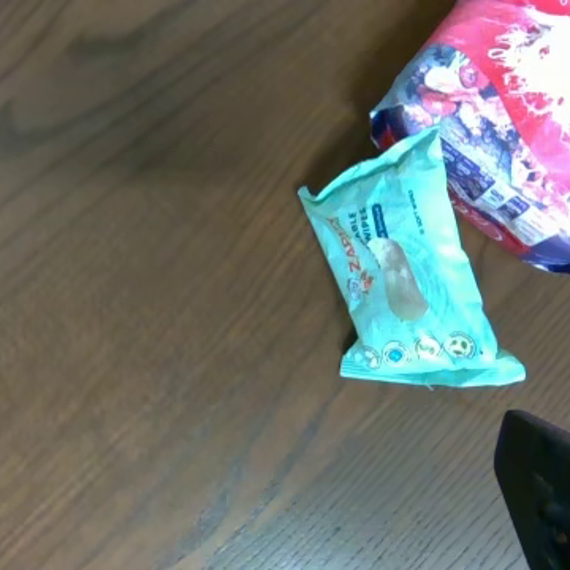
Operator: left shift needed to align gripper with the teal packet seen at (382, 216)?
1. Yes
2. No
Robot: 2. No
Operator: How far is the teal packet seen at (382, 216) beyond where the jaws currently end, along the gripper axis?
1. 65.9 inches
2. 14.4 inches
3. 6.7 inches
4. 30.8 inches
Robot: 3. 6.7 inches
